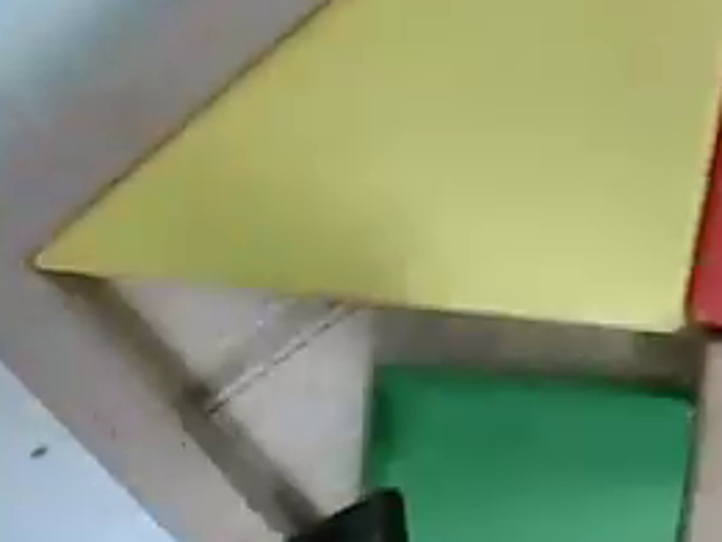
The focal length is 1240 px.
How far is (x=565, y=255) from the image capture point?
0.127 m

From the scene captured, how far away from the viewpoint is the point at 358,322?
0.138m

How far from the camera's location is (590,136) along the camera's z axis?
0.403 feet

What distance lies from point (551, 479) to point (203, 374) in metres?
0.041

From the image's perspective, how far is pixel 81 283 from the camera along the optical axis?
136mm

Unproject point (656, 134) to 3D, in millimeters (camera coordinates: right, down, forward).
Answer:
(29, -14, 122)

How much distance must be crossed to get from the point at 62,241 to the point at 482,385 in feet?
0.150

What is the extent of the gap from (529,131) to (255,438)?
1.88 inches

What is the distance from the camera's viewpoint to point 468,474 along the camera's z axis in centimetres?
13.4

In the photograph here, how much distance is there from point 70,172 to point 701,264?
64mm

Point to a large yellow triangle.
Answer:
[507, 78]

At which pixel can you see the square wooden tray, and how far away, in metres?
[134, 441], 0.138 metres

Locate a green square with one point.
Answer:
(535, 524)

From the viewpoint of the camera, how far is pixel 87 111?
0.127 meters

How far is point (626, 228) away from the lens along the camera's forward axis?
0.125 meters

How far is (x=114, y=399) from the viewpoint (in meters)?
0.138

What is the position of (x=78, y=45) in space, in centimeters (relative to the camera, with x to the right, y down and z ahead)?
(-2.8, -2.3, 13.2)
